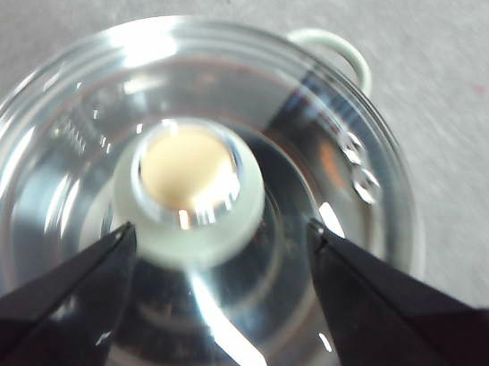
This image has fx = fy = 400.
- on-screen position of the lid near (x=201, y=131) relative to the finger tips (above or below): above
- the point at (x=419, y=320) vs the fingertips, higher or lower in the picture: lower
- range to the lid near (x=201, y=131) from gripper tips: 5.6cm
